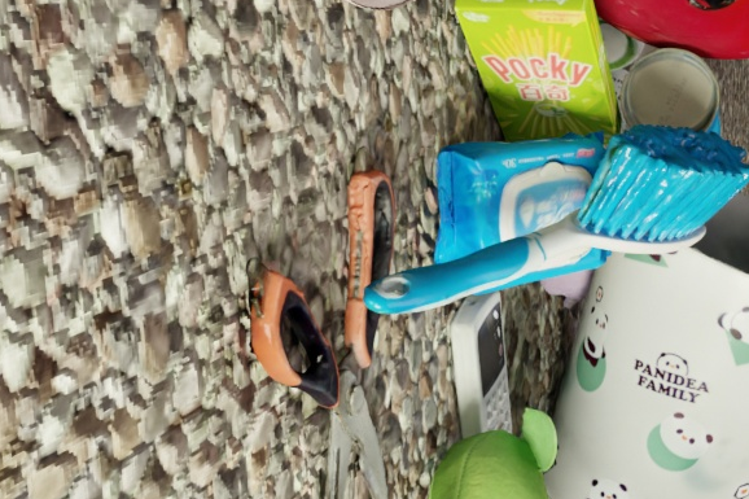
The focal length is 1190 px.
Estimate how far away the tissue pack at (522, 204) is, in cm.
76.9
